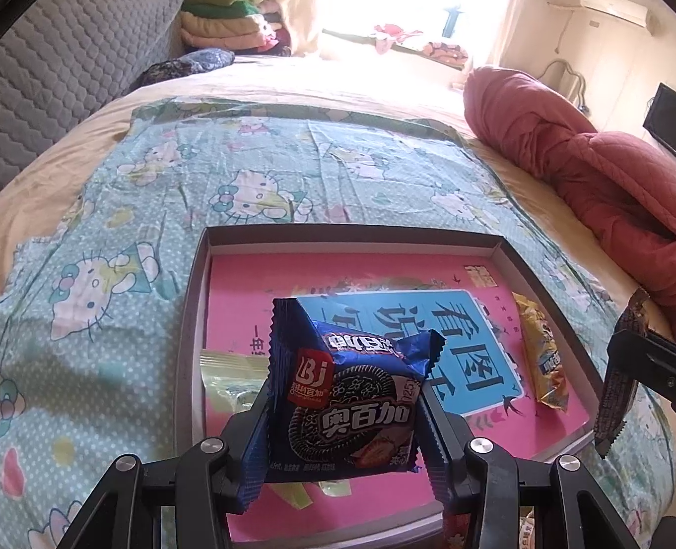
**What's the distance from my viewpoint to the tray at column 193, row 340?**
167 mm

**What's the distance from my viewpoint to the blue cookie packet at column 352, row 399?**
95 mm

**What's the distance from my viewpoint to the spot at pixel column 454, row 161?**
544 mm

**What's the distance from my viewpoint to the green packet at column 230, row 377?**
148 mm

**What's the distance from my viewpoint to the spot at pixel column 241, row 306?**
213 mm

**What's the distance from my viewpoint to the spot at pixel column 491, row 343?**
230 mm

